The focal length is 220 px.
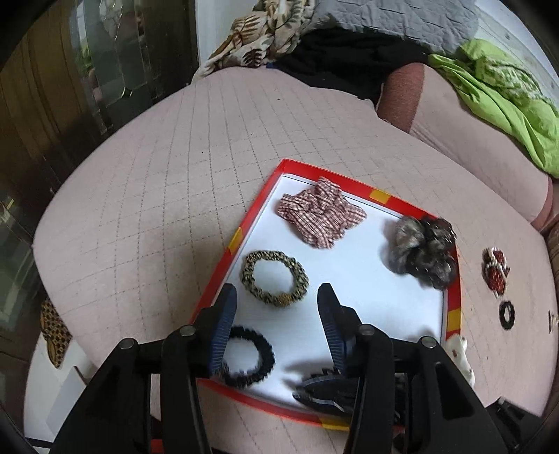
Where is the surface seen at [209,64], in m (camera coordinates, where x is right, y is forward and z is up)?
(-0.230, 0.525, 0.570)

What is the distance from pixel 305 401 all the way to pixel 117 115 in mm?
982

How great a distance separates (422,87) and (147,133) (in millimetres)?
682

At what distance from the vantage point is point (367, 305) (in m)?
0.196

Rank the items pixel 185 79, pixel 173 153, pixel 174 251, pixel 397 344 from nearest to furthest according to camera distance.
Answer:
pixel 397 344, pixel 174 251, pixel 173 153, pixel 185 79

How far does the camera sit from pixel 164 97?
2.393ft

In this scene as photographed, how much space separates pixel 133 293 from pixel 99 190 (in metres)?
0.214

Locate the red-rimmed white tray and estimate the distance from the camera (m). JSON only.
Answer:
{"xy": [411, 209], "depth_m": 0.251}

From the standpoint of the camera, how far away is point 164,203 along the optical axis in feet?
0.823

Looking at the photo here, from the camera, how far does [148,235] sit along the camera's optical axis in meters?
0.223

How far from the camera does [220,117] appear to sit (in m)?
0.378

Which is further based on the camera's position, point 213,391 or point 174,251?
point 174,251

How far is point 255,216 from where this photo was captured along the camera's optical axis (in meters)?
0.236

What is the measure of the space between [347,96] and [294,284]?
1.772 feet

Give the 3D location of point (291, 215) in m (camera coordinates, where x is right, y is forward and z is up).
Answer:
(0.014, 0.225, 0.019)

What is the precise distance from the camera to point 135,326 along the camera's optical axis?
16.8 centimetres

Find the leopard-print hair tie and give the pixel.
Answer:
(275,278)

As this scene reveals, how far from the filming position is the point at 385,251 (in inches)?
9.12

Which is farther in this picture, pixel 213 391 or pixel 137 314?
pixel 137 314
